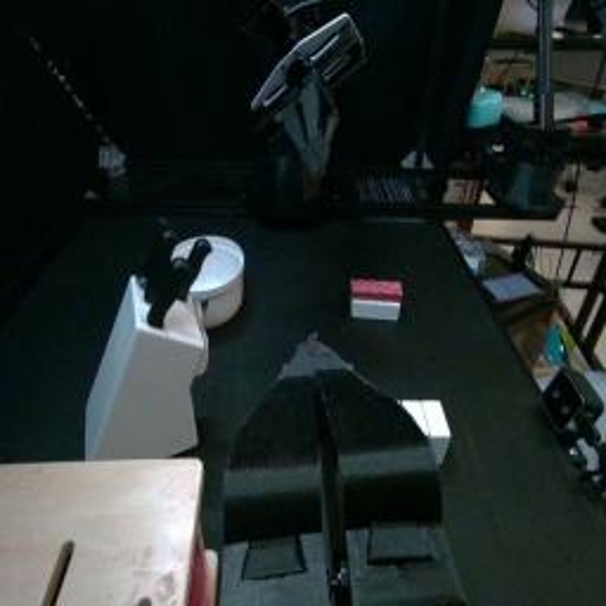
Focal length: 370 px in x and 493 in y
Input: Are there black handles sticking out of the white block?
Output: Yes, there are.
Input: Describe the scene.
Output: A black gripper reaches over a dark work surface holding a white knife block, a round white container, and some small blocks. A light wooden box with a slot sits at the lower left. Black curtains and a mounted device are at the back, with a cluttered room visible on the right.
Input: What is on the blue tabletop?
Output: The tabletop is black, not blue, and it holds a knife block, a white container, a wooden box and some small blocks.
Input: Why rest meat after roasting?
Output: Resting lets the juices settle, so less runs out when the meat is cut.
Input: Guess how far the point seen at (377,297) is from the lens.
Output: 53cm
